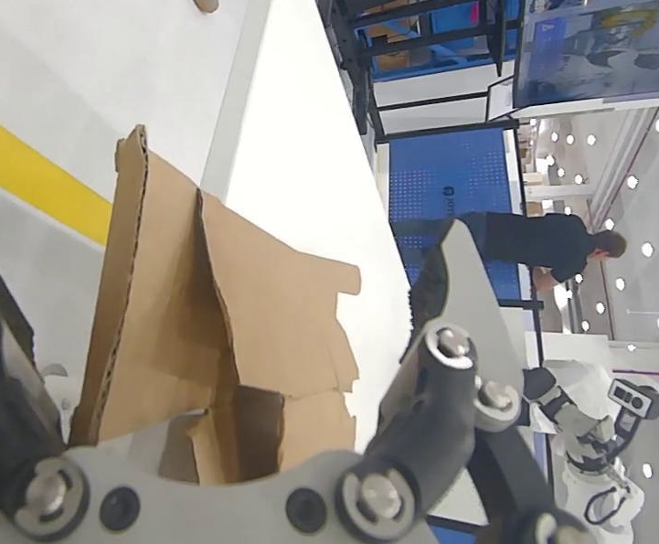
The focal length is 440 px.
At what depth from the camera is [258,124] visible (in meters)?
0.203

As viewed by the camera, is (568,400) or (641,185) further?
(641,185)

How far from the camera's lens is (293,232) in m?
0.237

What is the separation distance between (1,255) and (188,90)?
2.586ft

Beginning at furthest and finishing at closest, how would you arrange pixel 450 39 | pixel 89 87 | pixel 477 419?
pixel 450 39, pixel 89 87, pixel 477 419

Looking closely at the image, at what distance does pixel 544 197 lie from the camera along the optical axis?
5525mm

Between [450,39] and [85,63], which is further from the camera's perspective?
[450,39]

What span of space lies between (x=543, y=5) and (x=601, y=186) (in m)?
3.955

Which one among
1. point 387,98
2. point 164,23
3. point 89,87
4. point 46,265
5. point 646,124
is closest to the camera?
point 46,265

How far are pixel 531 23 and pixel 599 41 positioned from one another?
0.380m

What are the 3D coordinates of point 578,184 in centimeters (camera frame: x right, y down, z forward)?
(280.0, -102.0, 558.5)

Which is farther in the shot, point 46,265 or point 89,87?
point 89,87

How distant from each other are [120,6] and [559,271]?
10.184 ft

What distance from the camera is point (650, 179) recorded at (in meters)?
5.345

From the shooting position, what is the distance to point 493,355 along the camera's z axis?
0.097 metres

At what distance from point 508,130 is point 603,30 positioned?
5.257 feet

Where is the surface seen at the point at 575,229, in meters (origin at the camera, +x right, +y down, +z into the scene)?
(1.546, -0.289, 3.170)

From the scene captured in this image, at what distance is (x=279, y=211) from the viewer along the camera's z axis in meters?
0.220

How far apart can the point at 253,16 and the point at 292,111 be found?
0.188 ft

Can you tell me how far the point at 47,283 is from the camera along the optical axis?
0.730m

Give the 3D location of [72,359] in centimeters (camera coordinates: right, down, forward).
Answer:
(-49.3, 18.1, 79.7)

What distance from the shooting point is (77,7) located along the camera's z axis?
2.499 feet

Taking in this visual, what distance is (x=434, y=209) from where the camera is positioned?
3.945 metres
